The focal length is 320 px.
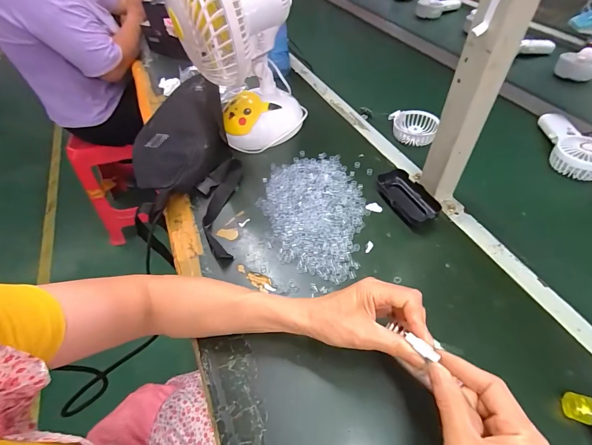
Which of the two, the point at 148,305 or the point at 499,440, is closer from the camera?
the point at 499,440

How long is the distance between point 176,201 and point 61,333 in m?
0.314

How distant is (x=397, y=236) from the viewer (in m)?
0.473

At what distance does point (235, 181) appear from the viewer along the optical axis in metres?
0.570

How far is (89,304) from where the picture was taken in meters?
0.332

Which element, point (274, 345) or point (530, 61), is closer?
point (274, 345)

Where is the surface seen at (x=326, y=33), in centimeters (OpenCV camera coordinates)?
(10.3, -63.8, 108.1)

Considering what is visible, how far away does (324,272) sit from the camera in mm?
444

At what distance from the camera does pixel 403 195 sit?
519mm

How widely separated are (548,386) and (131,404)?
538 mm

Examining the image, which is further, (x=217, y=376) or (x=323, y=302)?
(x=217, y=376)

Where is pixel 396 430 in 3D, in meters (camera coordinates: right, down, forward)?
(0.104, 0.214, 0.330)

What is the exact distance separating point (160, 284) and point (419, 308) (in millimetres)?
284

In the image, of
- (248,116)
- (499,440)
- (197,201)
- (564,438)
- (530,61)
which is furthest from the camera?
(530,61)

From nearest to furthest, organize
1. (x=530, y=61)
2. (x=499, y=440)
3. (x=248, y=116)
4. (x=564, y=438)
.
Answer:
(x=499, y=440), (x=564, y=438), (x=248, y=116), (x=530, y=61)

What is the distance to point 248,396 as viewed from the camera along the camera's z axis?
0.353 m

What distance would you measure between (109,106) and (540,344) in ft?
3.975

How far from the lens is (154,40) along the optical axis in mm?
944

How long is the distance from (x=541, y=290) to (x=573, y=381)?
11.5 centimetres

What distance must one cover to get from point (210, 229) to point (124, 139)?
2.738 ft

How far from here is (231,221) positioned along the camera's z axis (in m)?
0.518

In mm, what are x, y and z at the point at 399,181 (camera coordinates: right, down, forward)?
(170, -68, 527)

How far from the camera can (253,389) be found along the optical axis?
35.7 cm
